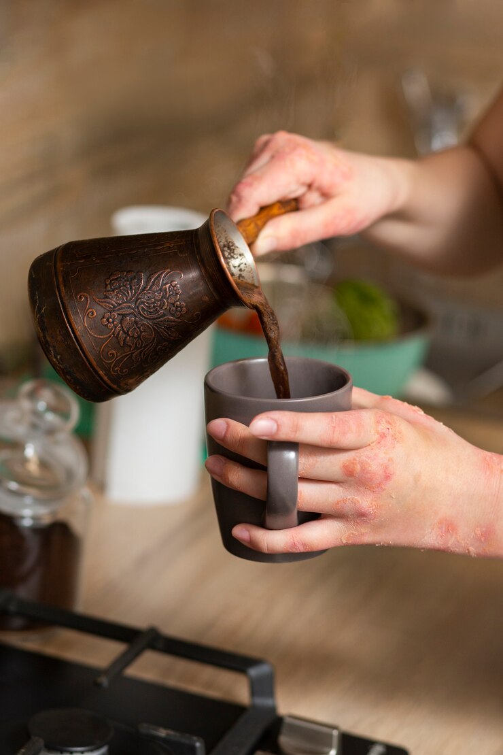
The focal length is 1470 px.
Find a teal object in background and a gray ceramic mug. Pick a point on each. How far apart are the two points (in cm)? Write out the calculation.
Teal object in background: pixel (351, 356), depth ≈ 132.8 cm
Gray ceramic mug: pixel (283, 458), depth ≈ 77.4 cm
Difference across the image ≈ 9.5 cm
Depth difference = 132.8 − 77.4 = 55.4 cm
Straight-line distance = √(difference across the image² + depth difference²) = √(9.5² + 55.4²) = 56.2 cm
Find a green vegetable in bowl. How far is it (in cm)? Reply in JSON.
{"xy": [367, 309], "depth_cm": 142.8}
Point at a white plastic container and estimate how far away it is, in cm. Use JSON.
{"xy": [155, 407], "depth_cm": 121.9}
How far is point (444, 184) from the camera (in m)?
1.176
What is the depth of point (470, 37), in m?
1.833
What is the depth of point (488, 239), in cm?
122.6
